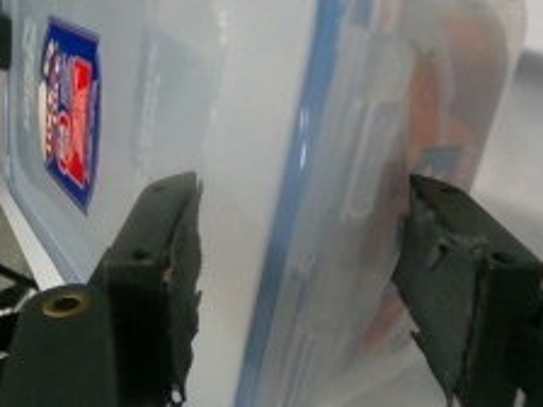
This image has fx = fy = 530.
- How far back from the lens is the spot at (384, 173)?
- 9.6 centimeters
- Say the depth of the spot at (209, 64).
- 10.5 centimeters
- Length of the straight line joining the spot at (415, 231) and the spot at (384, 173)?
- 1.2 centimeters
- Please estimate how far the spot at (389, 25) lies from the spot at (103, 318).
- 5.9 centimeters
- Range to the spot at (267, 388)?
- 9.7 centimeters
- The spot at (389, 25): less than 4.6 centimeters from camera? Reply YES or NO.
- NO
